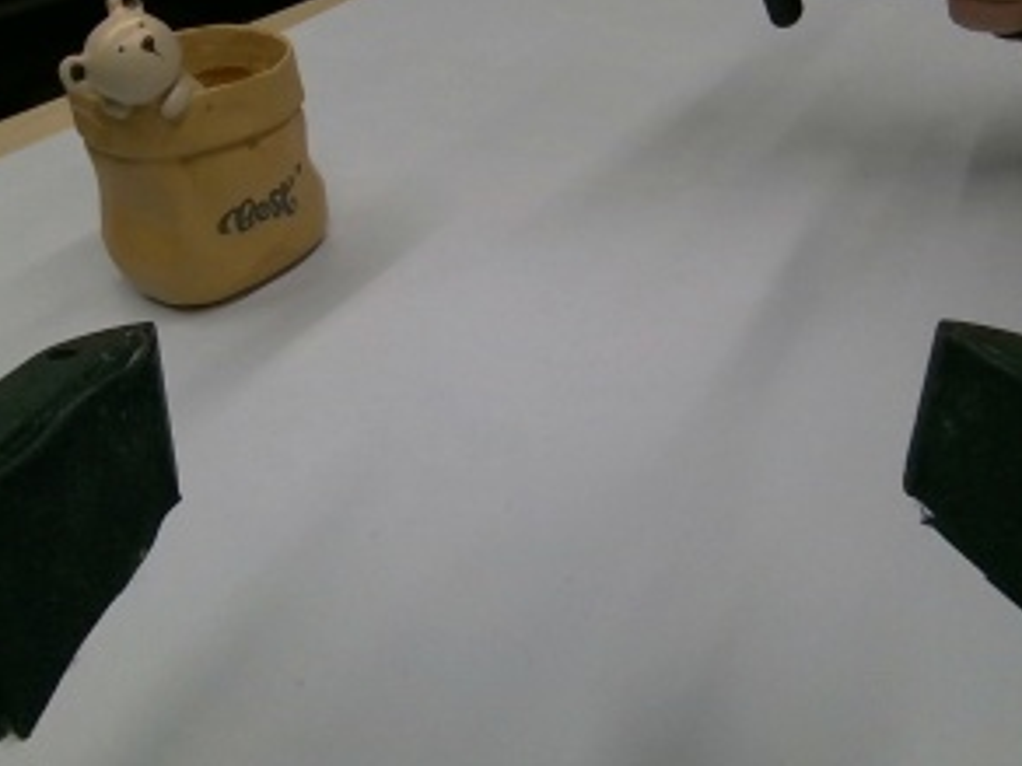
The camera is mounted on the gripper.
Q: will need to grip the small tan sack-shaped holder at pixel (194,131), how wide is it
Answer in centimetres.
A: It measures about 7.0 cm.
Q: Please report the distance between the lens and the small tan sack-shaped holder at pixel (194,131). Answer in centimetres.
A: Roughly 24.3 cm.
